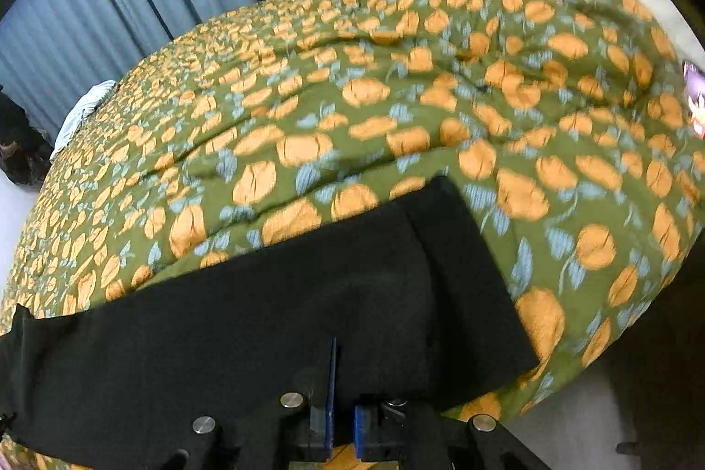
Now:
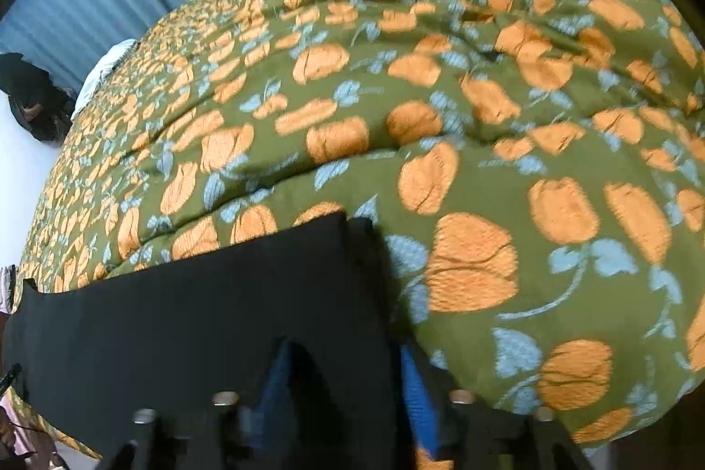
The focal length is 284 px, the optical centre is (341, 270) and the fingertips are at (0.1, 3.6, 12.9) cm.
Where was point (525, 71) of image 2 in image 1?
[508, 98]
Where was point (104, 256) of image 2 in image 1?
[150, 257]
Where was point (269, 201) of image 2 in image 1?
[363, 182]
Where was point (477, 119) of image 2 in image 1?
[488, 131]
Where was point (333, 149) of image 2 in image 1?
[408, 147]
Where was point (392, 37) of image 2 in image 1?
[416, 75]
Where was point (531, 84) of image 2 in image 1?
[514, 106]
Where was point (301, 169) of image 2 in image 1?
[384, 160]
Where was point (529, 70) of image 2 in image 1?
[511, 97]
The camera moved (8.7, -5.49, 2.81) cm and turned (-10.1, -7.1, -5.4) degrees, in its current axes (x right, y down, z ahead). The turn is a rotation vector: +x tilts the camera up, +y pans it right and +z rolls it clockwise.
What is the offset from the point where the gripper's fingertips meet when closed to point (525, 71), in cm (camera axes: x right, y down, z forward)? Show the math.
In image 1: (508, 98)
Lens distortion: too large to triangulate
Depth ≈ 13.7 cm
Right of the camera ≈ 13.6 cm
Down from the camera ≈ -14.7 cm
From the fingertips = (right, down, depth) − fingertips = (13.6, -14.7, 13.7) − (0.1, 3.6, 12.9) = (13.5, -18.3, 0.8) cm
Between the fingers? no
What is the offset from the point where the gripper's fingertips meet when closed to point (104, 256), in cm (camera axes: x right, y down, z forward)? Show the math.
In image 1: (150, 257)
Lens distortion: too large to triangulate
Depth ≈ 20.7 cm
Right of the camera ≈ -23.4 cm
Down from the camera ≈ -1.4 cm
From the fingertips = (right, down, depth) − fingertips = (-23.4, -1.4, 20.7) − (0.1, 3.6, 12.9) = (-23.5, -5.0, 7.8) cm
Between the fingers? no
